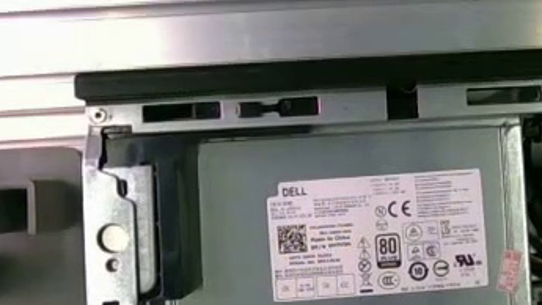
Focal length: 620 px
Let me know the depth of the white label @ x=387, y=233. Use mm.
~222 mm
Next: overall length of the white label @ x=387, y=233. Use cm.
~7.6 cm
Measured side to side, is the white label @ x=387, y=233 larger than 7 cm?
No
